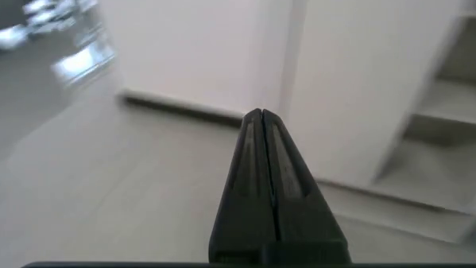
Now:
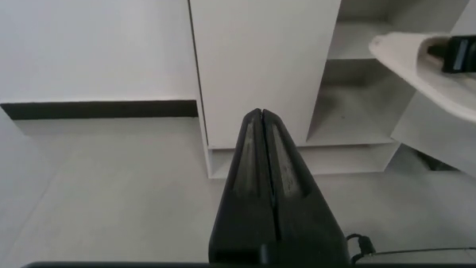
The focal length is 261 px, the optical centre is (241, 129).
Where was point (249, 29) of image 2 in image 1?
[340, 76]
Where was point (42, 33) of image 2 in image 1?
[165, 44]
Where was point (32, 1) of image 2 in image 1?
[166, 21]
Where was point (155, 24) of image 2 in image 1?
[254, 52]
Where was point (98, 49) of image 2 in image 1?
[203, 64]
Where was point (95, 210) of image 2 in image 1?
[169, 196]
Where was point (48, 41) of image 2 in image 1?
[168, 52]
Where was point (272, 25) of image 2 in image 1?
[361, 76]
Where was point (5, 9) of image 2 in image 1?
[147, 24]
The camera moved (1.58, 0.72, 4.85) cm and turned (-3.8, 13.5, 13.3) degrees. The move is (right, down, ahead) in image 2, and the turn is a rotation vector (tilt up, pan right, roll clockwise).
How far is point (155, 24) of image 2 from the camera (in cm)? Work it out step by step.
Match in image 1: (254, 52)
Lens distortion: small
Corrected for the turn = (254, 52) rotated by (3.8, -13.5, -13.3) degrees = (171, 37)
Shift in x = 171 - 155 = 16 px
Pixels from centre = 171 - 241 = -70 px
Depth = (focal length * move right - pixels from centre * move ahead) / shift = (261 * 1.58 - (-70) * 4.85) / 16 = (412.38 - (-339.5)) / 16 = 751.88 / 16 = 47.0 cm
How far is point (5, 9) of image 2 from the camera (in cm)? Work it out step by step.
Match in image 1: (147, 24)
Lens distortion: small
Corrected for the turn = (147, 24) rotated by (3.8, -13.5, -13.3) degrees = (37, 24)
Shift in x = 37 - 5 = 32 px
Pixels from centre = 37 - 241 = -204 px
Depth = (focal length * move right - pixels from centre * move ahead) / shift = (261 * 1.58 - (-204) * 4.85) / 32 = (412.38 - (-989.4)) / 32 = 1401.78 / 32 = 43.8 cm
